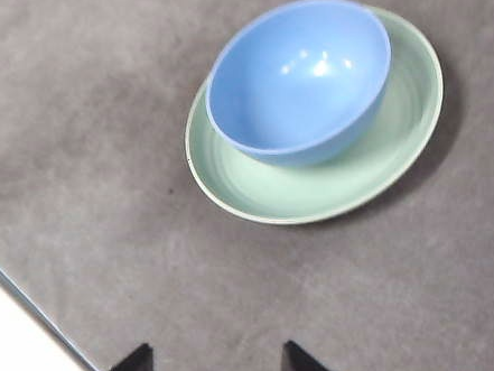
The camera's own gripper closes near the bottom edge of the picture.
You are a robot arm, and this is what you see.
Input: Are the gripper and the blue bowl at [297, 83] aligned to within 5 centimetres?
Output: Nope.
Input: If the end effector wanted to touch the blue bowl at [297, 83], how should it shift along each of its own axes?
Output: Right: 6.8 centimetres, up: 4.0 centimetres, forward: 33.3 centimetres.
